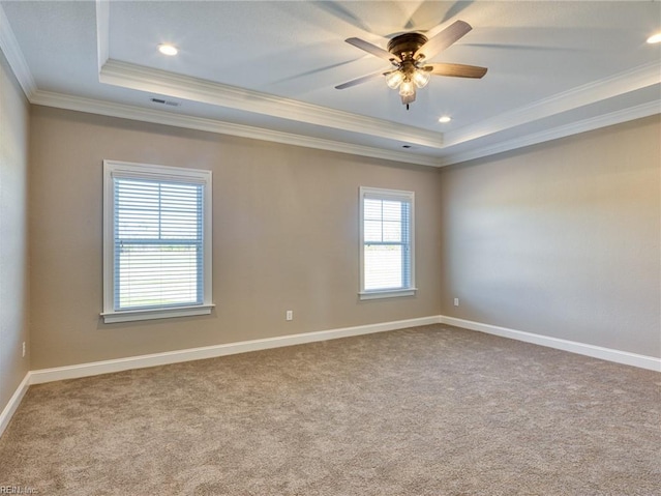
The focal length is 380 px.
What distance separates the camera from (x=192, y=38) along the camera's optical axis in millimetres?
2918

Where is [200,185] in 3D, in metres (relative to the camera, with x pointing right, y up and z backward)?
(-1.46, 0.70, -4.25)

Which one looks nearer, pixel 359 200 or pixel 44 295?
pixel 44 295

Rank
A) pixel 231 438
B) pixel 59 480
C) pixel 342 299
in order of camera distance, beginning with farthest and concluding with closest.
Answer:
pixel 342 299
pixel 231 438
pixel 59 480

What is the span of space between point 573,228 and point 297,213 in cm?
334

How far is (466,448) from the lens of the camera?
7.71ft

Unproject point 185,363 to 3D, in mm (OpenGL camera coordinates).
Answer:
(-1543, -1234, -4040)

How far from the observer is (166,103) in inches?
148

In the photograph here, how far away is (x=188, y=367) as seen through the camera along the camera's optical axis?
3935 millimetres

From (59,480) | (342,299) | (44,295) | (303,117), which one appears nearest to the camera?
(59,480)

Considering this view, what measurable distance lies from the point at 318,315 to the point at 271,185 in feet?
5.86

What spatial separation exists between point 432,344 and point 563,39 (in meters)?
3.47

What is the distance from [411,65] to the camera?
2.87m

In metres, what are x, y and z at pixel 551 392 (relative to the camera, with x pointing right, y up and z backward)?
(1.89, -1.24, -3.25)

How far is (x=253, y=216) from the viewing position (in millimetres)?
4581

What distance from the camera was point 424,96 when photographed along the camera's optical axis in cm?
412

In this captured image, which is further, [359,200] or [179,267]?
[359,200]

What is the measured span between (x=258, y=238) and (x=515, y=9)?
10.9ft

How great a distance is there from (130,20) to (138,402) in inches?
113

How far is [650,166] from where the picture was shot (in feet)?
12.8

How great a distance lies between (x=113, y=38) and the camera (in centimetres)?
291

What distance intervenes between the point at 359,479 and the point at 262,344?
9.02 feet

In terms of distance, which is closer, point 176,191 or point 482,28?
point 482,28
